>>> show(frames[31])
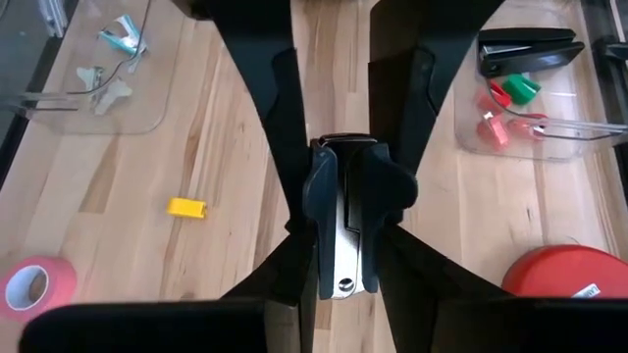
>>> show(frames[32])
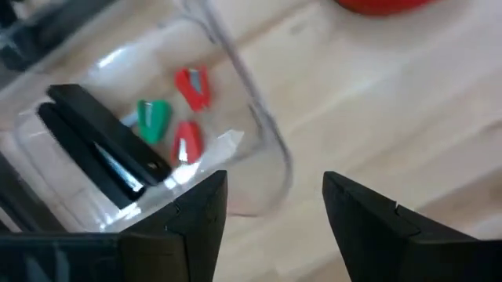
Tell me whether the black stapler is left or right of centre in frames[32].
Left
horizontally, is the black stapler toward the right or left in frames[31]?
Right
